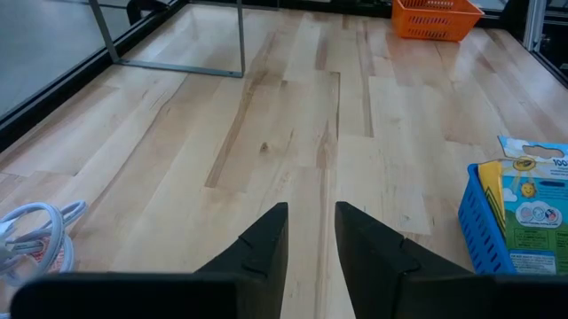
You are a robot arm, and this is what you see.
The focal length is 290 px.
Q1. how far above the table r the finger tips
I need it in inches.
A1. 5.2

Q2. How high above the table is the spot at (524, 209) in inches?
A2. 2.4

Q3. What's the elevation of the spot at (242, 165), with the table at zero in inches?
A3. 0.0

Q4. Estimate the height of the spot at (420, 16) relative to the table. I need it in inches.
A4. 1.7

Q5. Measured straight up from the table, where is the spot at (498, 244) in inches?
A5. 1.9

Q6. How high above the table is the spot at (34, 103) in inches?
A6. 0.7

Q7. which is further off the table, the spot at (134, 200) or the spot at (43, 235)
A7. spot at (43, 235)

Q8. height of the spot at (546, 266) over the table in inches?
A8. 1.5

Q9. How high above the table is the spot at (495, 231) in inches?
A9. 2.0

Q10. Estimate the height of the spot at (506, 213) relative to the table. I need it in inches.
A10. 2.3

